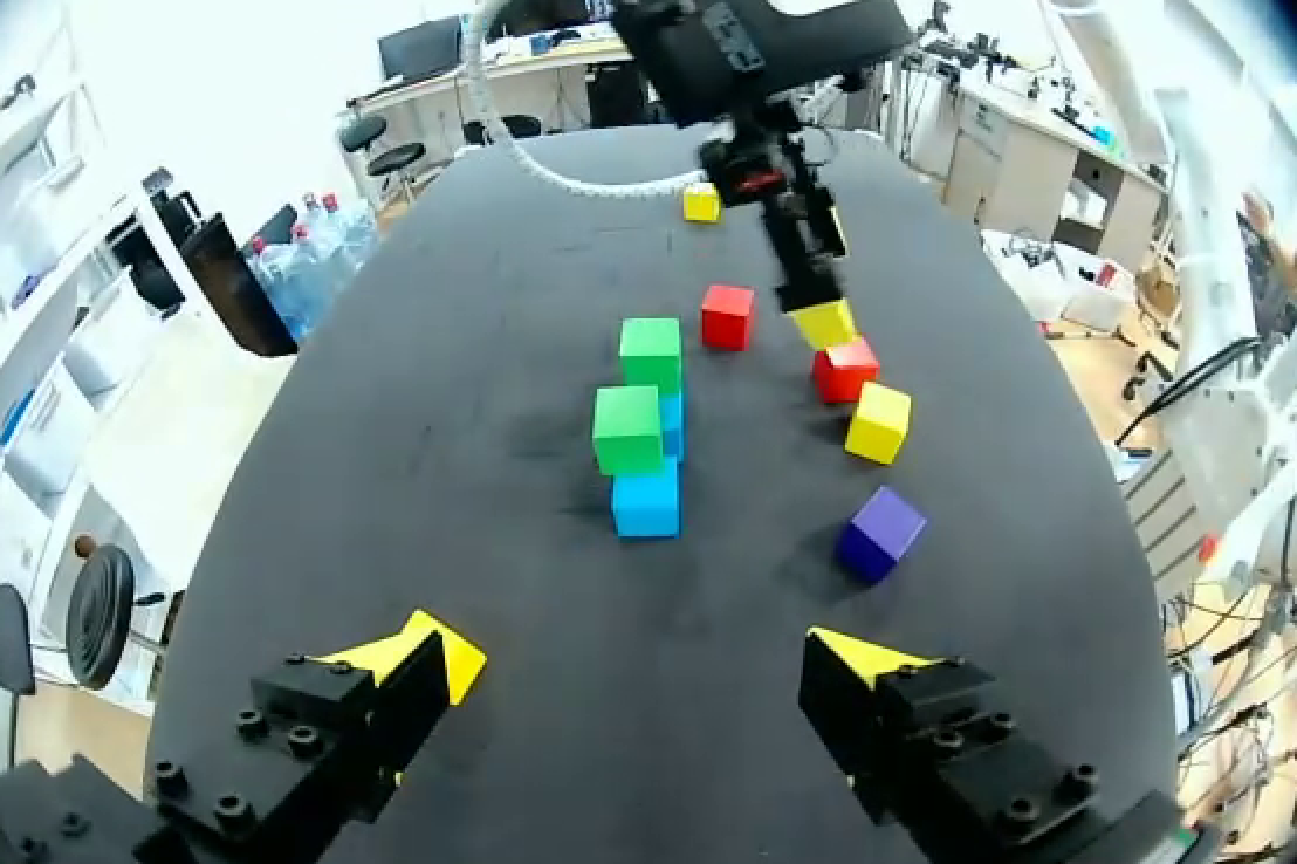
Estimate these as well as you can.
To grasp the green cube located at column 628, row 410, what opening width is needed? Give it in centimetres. 3.0 centimetres
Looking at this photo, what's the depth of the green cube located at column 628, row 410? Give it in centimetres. 22.4 centimetres
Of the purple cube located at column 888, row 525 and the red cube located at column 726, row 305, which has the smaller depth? the purple cube
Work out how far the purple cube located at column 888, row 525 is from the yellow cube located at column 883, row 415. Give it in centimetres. 6.8 centimetres
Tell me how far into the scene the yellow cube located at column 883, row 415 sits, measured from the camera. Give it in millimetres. 241 millimetres
